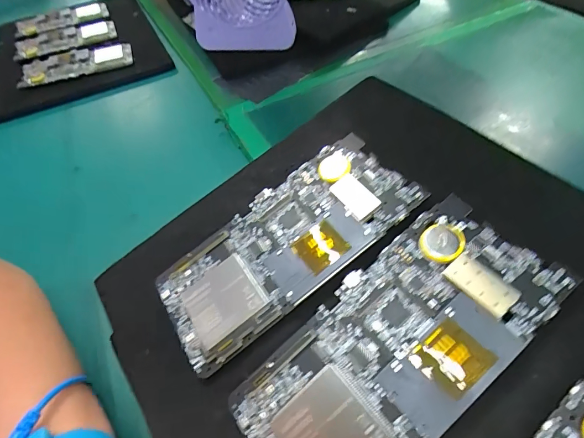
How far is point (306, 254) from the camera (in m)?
0.206
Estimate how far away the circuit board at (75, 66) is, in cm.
51.2
